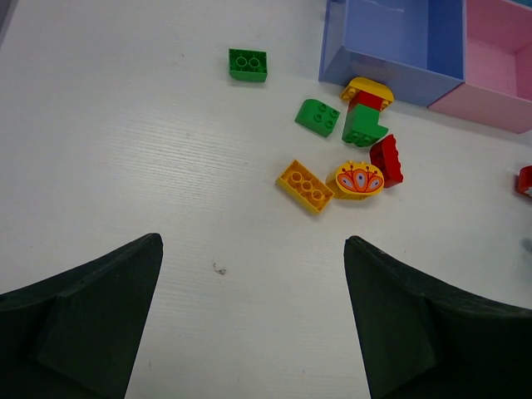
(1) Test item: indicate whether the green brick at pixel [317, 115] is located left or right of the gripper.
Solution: right
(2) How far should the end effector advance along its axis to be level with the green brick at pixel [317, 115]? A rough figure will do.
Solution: 25 cm
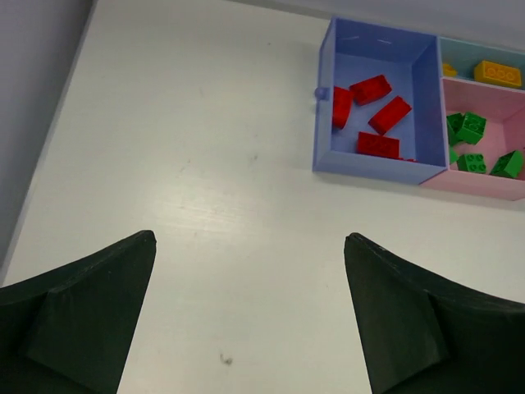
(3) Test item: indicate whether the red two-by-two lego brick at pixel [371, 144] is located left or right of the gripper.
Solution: right
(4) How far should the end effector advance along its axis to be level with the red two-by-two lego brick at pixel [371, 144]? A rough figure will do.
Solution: 29 cm
